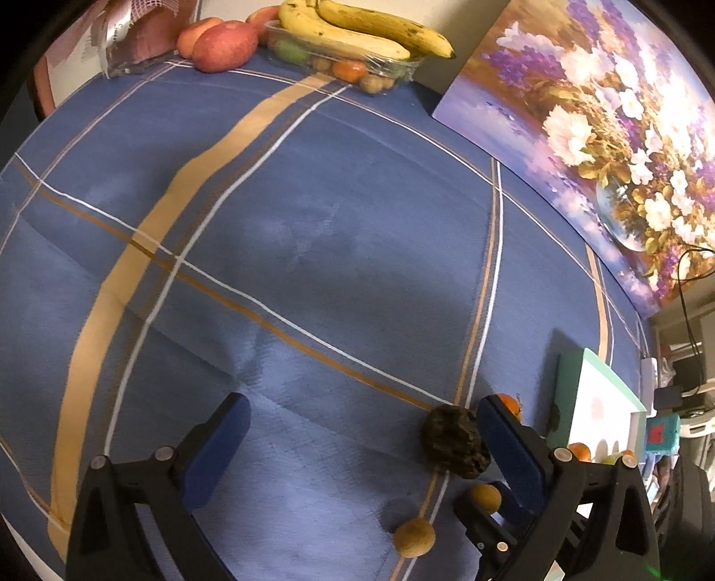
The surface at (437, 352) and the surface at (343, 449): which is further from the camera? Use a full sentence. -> For the surface at (437, 352) versus the surface at (343, 449), the deeper object is the surface at (437, 352).
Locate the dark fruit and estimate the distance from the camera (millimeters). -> (456, 442), 126 mm
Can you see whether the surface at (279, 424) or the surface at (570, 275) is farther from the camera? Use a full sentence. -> Between the surface at (279, 424) and the surface at (570, 275), the one lying at greater depth is the surface at (570, 275).
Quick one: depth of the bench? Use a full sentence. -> This photo doesn't show any bench.
